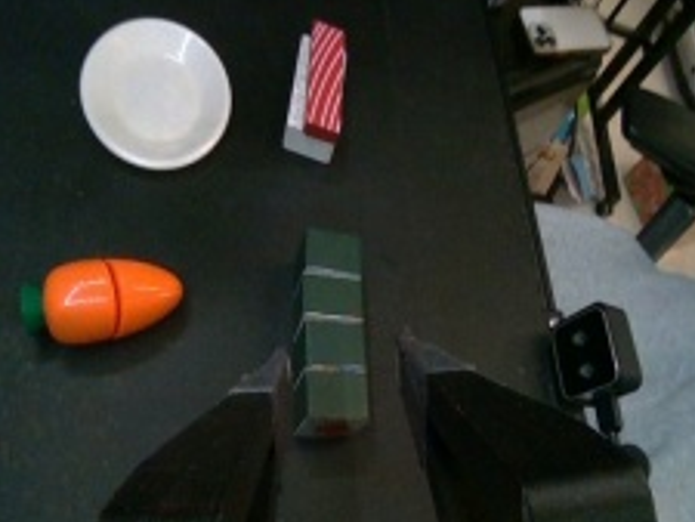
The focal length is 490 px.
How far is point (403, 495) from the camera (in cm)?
31.4
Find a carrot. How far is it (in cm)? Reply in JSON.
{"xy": [109, 301], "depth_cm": 27.3}
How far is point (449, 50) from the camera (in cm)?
47.0
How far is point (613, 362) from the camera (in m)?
0.326
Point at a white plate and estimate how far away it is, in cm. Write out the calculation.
Position in the image: (162, 91)
Opposite edges: (81, 94), (230, 94)
Size in the image = 230 − 81 = 149 px
Real size ≈ 10.3 cm
Distance = focal length × real size / size in the image = 490 × 10.3 / 149 = 33.9 cm
